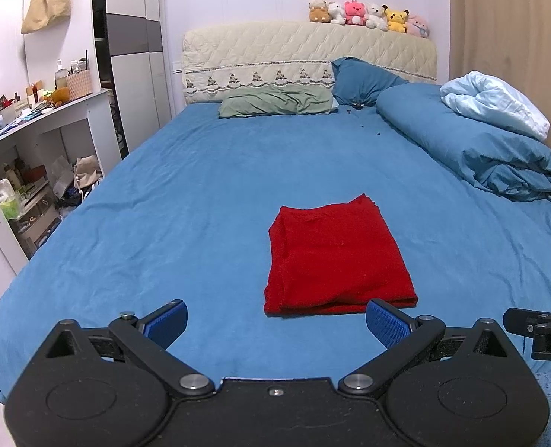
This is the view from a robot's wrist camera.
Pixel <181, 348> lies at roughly 0.322 metres from the camera.
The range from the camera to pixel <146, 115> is 1.470 metres.
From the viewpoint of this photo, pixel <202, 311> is 0.375 metres away.
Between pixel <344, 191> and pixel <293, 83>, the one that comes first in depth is pixel <344, 191>.
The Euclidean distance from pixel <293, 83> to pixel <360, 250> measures 1.486 metres.
